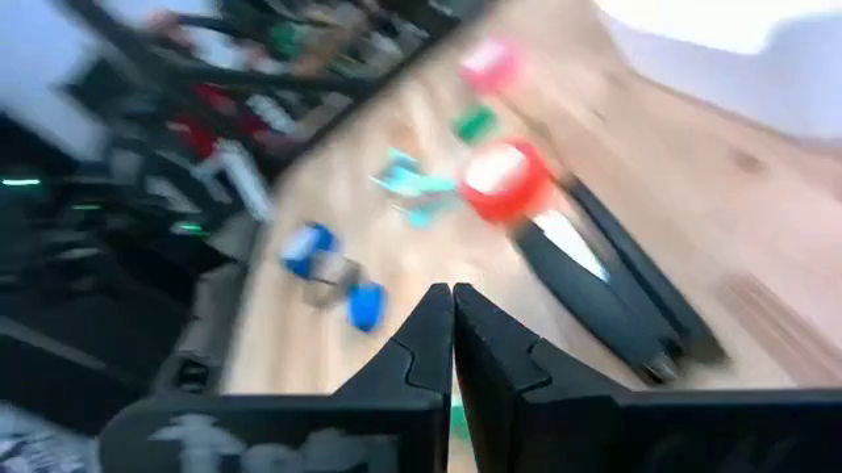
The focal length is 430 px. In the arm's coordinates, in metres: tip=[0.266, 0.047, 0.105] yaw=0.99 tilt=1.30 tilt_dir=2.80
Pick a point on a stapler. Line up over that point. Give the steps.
Stapler: pixel (604, 302)
Going straight down, the gripper lands at: (641, 459)
Gap right in the image ≈ 0.015 m (measured in the arm's xy plane; from this camera angle, the point appears left of the landing spot)
Gap up in the image ≈ 0.058 m
Image right, in the arm's axes = (cos(yaw), sin(yaw)) = (cos(0.99), sin(0.99)) = (0.549, 0.836)
Image up, in the arm's axes = (-sin(yaw), cos(yaw)) = (-0.836, 0.549)
Move = gap right · image right + gap up · image up = 0.015 · (0.549, 0.836) + 0.058 · (-0.836, 0.549) = (-0.040, 0.044) m
New position = tip + move = (0.266, 0.047) + (-0.040, 0.044) = (0.226, 0.091) m
Length of the move = √((-0.040)² + 0.044²) = 0.059 m
Already lined up (within 0.02 m)? 0.059 ≥ 0.02, so no
